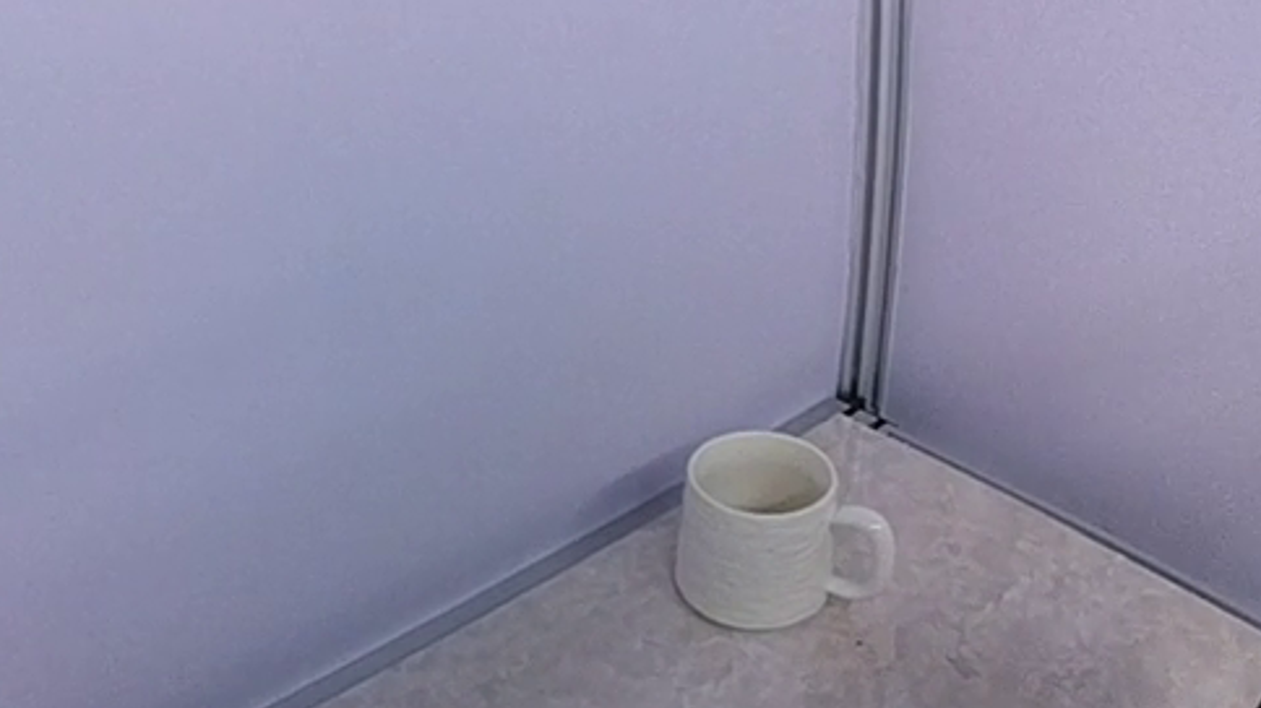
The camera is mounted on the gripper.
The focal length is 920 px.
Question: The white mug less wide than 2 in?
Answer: No.

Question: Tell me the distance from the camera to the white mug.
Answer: 20.1 in.

